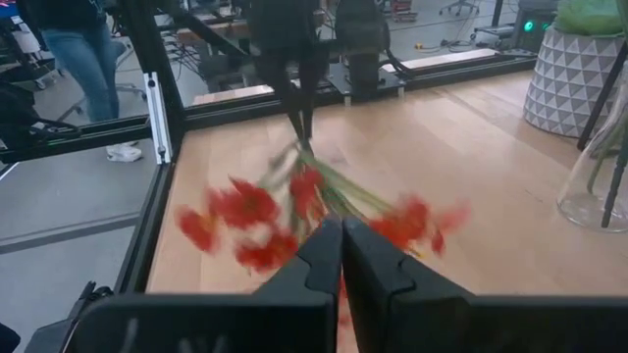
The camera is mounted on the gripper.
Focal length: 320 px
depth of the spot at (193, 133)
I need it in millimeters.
546

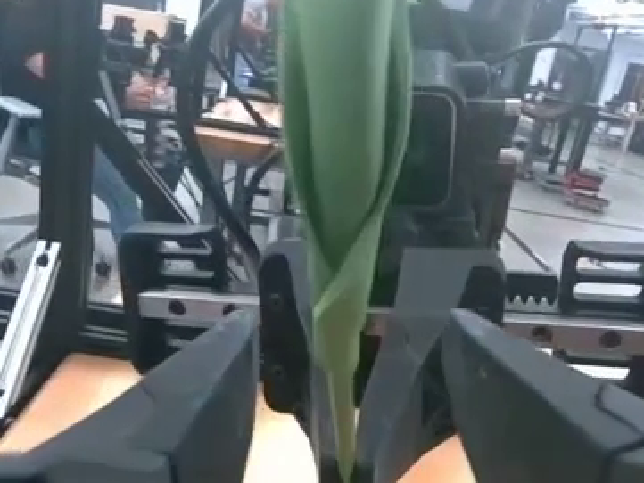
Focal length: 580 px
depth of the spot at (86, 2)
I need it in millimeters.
437

